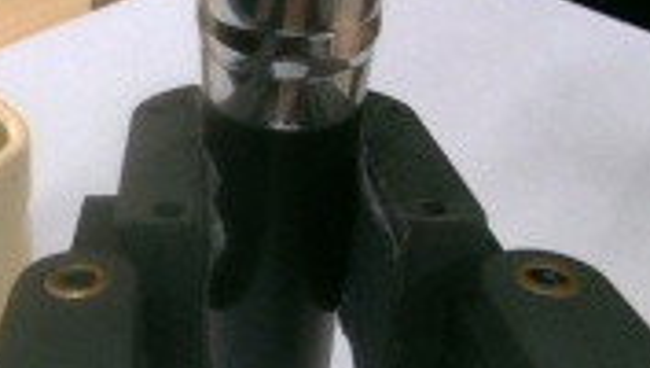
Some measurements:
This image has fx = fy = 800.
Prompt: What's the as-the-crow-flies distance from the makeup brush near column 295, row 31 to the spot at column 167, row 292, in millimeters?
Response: 28 millimeters

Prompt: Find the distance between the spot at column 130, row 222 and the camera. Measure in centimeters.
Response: 7.5 centimeters

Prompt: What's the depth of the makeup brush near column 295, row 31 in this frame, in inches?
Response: 2.7 inches

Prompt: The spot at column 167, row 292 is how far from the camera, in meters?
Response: 0.077 meters

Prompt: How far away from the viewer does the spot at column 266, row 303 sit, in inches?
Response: 3.6 inches

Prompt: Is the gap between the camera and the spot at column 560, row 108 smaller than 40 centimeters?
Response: no

